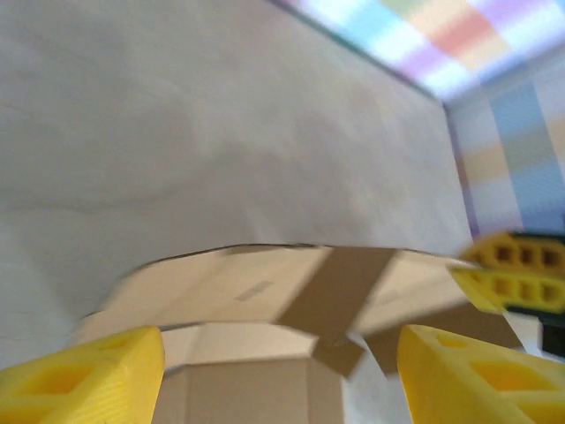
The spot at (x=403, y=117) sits 0.685 m from the camera.
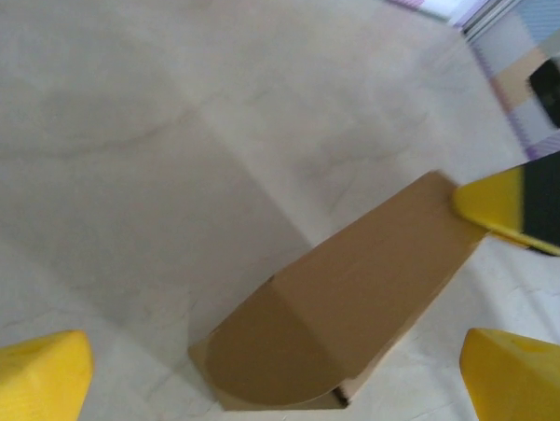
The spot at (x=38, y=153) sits 0.272 m from the camera.
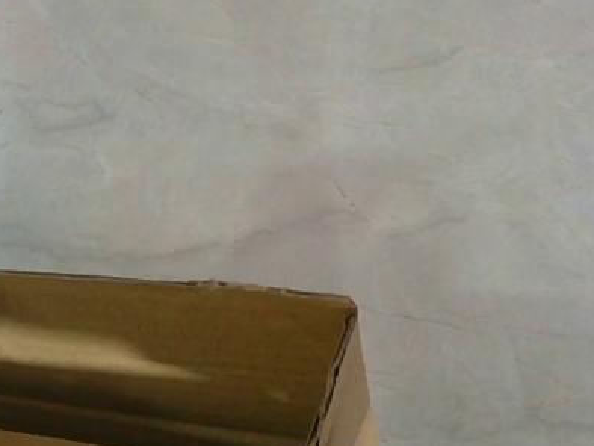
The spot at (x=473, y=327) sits 0.268 m from the camera.
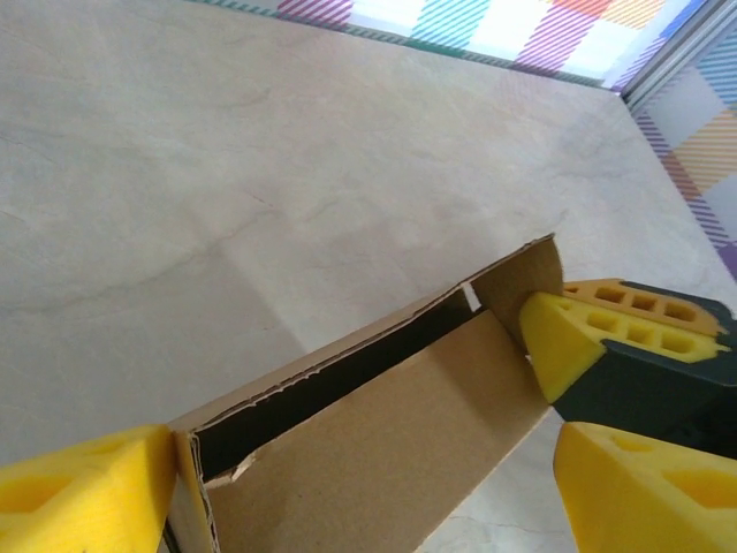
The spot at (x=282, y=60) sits 0.474 m from the camera.
